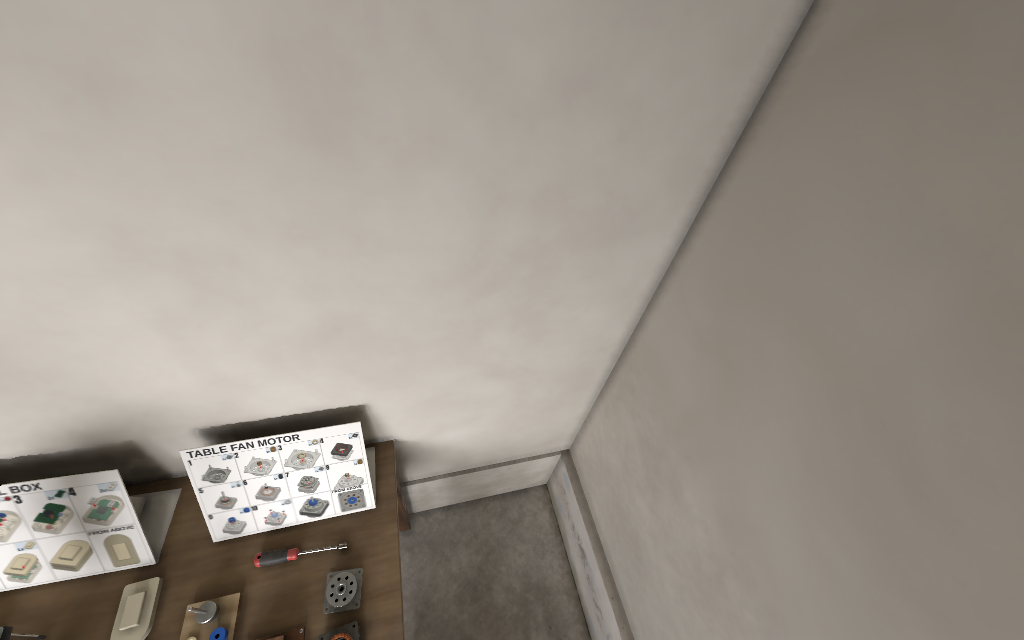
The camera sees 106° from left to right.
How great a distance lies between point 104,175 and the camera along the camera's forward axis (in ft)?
1.739

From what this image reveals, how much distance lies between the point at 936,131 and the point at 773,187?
21.7cm

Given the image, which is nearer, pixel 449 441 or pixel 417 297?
pixel 417 297

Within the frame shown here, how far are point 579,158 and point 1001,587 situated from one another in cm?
77.8

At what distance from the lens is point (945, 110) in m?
0.453

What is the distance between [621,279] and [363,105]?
66.7 cm

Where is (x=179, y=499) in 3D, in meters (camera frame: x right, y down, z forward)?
(-0.956, 0.516, 1.120)

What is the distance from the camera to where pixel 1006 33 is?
1.321 ft

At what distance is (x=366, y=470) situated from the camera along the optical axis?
3.640 ft

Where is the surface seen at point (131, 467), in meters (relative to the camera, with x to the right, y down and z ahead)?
(-1.046, 0.405, 1.071)

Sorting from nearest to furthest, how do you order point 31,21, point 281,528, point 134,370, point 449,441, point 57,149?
point 31,21, point 57,149, point 134,370, point 281,528, point 449,441

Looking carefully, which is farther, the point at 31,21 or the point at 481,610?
the point at 481,610

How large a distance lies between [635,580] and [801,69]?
57.25 inches

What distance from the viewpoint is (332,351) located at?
909 millimetres

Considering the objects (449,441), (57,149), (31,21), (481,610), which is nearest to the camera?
(31,21)

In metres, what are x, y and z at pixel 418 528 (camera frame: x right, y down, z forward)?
(-0.448, 1.000, 1.869)

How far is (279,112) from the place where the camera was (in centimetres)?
52.3

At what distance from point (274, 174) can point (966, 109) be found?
34.49 inches

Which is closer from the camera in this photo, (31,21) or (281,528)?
(31,21)

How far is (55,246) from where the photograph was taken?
1.918 ft

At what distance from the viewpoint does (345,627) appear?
0.954 meters

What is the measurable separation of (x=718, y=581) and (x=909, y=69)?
1022 millimetres

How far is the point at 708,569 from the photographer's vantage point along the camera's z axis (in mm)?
947
